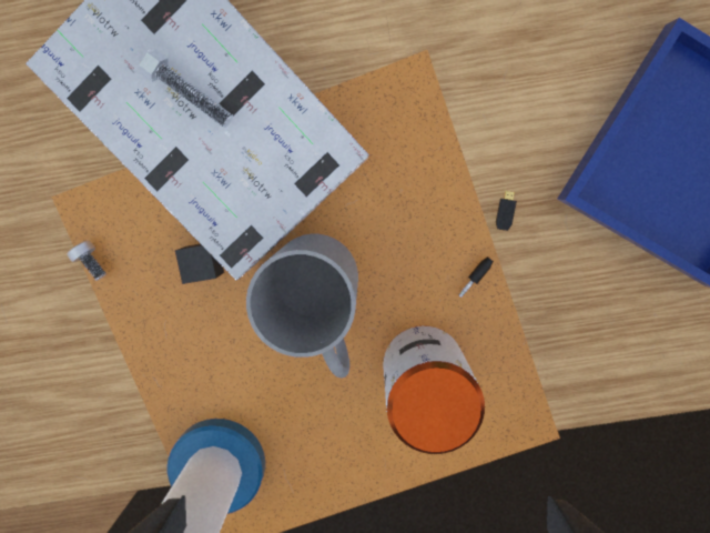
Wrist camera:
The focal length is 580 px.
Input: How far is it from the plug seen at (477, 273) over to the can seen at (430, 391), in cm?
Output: about 13.3 cm
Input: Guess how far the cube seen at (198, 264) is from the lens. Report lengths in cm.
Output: about 50.3 cm
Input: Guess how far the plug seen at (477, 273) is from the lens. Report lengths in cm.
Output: about 51.9 cm
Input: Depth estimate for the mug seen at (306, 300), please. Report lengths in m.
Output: about 0.533 m
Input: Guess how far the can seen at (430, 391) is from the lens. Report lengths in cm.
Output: about 43.3 cm
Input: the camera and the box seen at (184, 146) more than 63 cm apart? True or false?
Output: false
